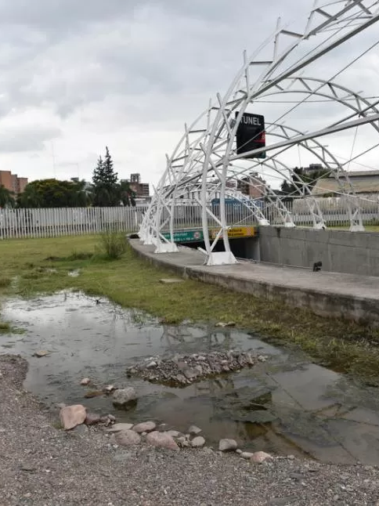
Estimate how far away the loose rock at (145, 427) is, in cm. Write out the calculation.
Edge pixels: (132, 429), (156, 425)
Actual size ≈ 21.7 cm
Size in pixels = √((156 - 132)² + (429 - 425)²) = 24 px
Focal length ≈ 500 px
Depth = focal length × actual size / size in pixels = 500 × 21.7 / 24 = 452.1 cm
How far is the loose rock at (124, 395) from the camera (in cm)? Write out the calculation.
Edge pixels: (112, 398), (137, 393)
Actual size ≈ 25.6 cm
Size in pixels = √((137 - 112)² + (398 - 393)²) = 25 px
Depth = focal length × actual size / size in pixels = 500 × 25.6 / 25 = 512.0 cm
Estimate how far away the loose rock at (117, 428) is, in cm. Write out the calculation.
Edge pixels: (105, 430), (132, 424)
Actual size ≈ 24.2 cm
Size in pixels = √((132 - 105)² + (430 - 424)²) = 28 px
Depth = focal length × actual size / size in pixels = 500 × 24.2 / 28 = 432.1 cm
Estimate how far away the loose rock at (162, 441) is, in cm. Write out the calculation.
Edge pixels: (145, 440), (179, 447)
Actual size ≈ 27.9 cm
Size in pixels = √((179 - 145)² + (447 - 440)²) = 35 px
Depth = focal length × actual size / size in pixels = 500 × 27.9 / 35 = 398.6 cm
